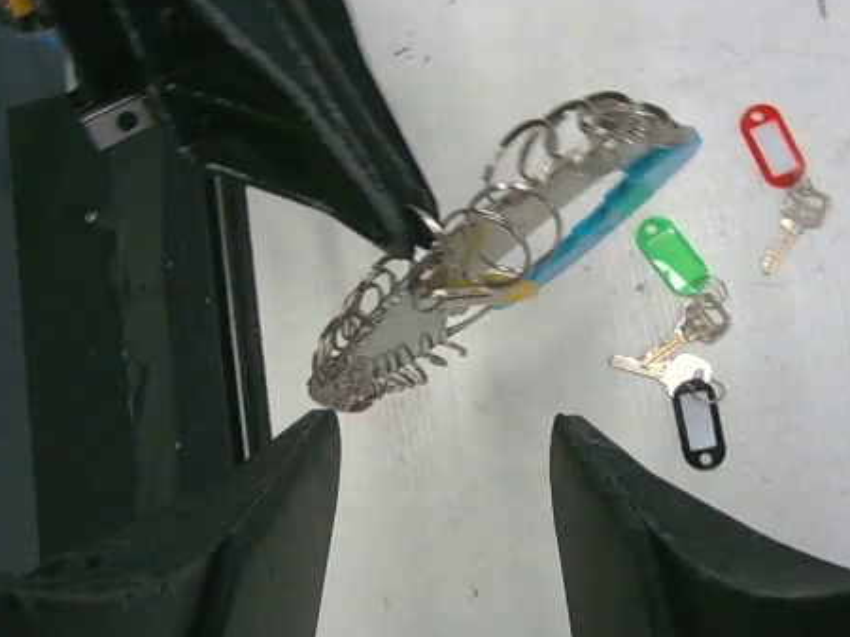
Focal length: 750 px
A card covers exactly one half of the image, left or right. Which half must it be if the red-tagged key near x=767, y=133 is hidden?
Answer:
right
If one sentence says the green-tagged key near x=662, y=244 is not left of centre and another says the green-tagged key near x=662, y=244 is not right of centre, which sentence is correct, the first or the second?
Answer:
the first
